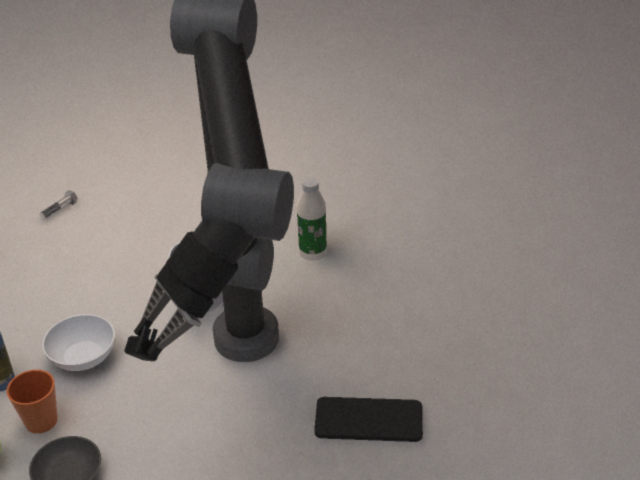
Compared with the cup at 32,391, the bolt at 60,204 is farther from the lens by 0.41 m.
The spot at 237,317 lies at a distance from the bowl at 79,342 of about 0.28 m.
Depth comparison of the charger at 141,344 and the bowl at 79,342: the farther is the bowl.
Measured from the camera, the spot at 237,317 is 1.53 m away.
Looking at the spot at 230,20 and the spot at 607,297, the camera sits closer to the spot at 230,20.
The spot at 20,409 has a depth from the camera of 1.41 m.
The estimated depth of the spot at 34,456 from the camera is 1.40 m.
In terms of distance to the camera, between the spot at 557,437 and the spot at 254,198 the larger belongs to the spot at 557,437.
